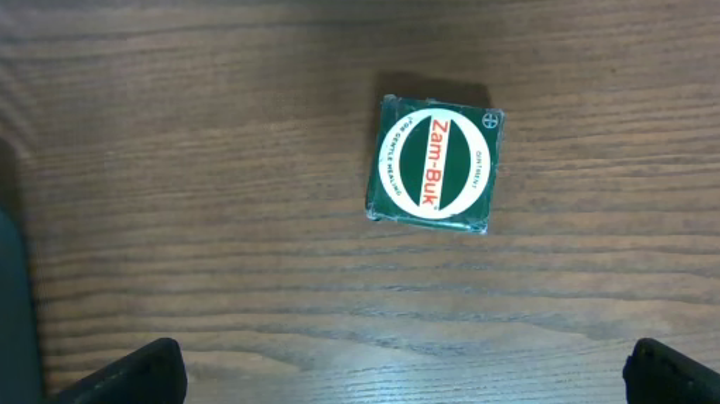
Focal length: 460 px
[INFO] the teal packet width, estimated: 6.1 cm
